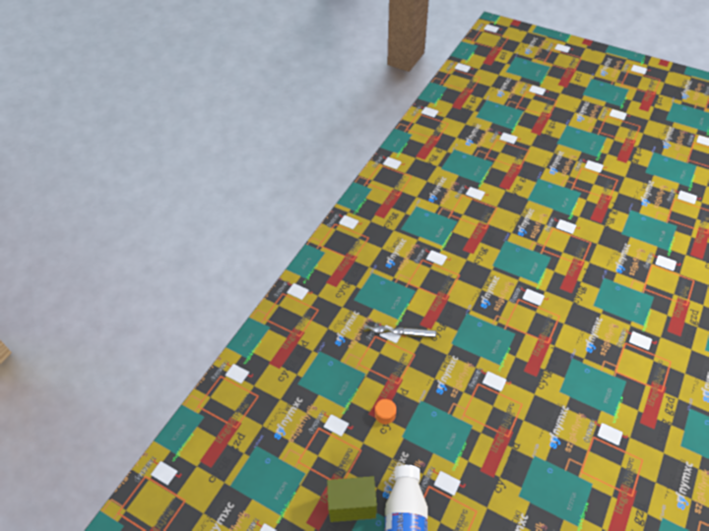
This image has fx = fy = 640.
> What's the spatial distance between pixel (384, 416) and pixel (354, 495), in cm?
Around 12.1 cm.
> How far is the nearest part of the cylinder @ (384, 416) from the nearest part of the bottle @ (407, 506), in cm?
Around 6.9 cm.
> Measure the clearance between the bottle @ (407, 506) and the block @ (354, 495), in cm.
Around 1.1 cm.
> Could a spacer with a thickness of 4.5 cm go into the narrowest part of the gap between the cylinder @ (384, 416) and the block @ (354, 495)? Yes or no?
Yes.
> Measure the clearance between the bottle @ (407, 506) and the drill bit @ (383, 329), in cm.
Around 20.3 cm.
